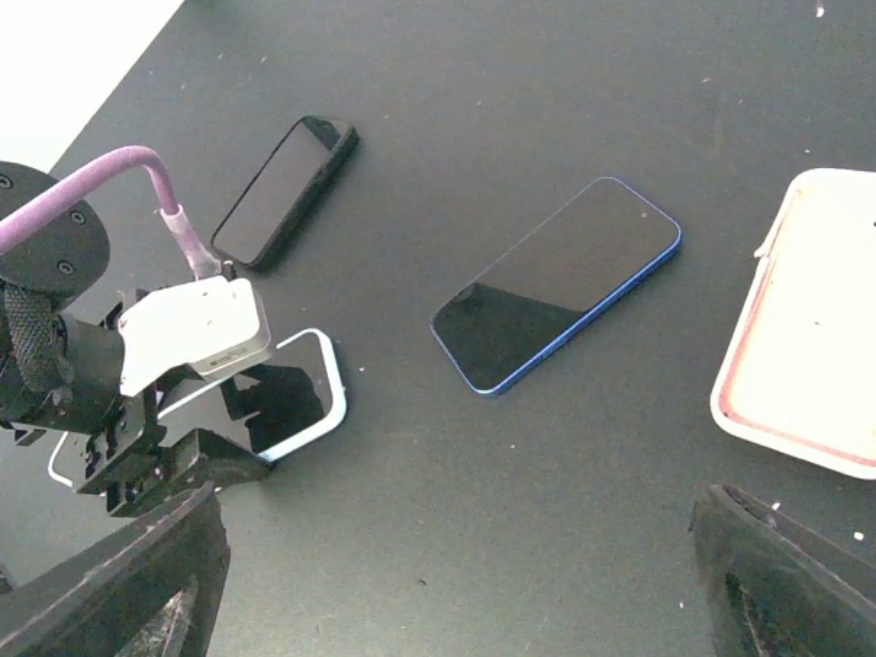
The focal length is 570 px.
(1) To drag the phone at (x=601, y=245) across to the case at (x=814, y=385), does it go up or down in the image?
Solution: Down.
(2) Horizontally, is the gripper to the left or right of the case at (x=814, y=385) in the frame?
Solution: Left.
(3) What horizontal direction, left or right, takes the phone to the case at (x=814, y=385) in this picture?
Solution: Right.
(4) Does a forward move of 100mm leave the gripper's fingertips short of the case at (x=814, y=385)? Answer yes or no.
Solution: Yes.
